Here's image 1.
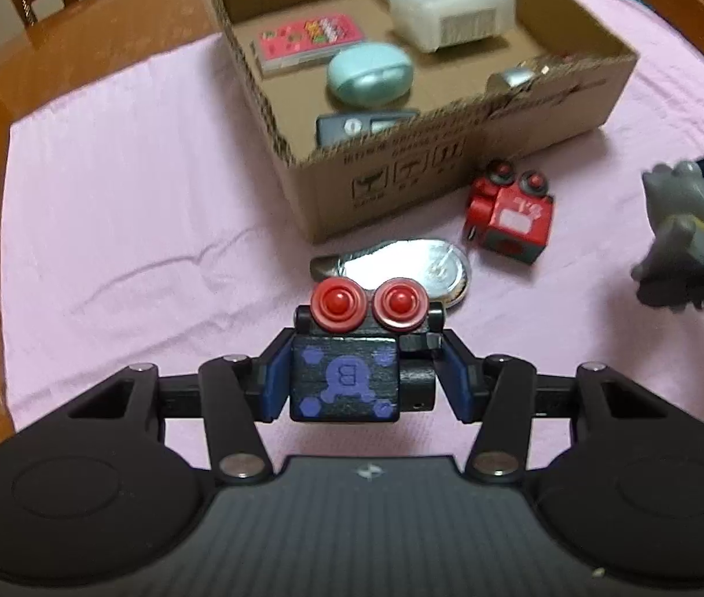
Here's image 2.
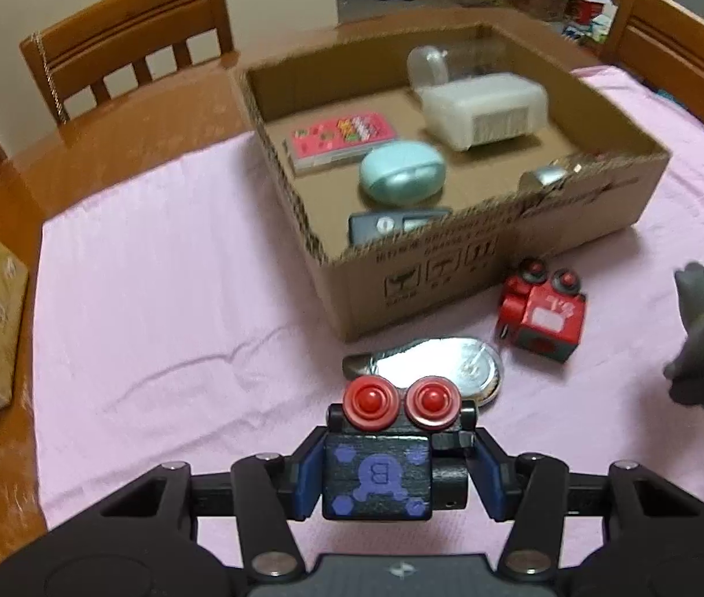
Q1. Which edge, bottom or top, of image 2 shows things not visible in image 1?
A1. top

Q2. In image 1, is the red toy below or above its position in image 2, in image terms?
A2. above

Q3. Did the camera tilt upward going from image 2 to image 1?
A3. no

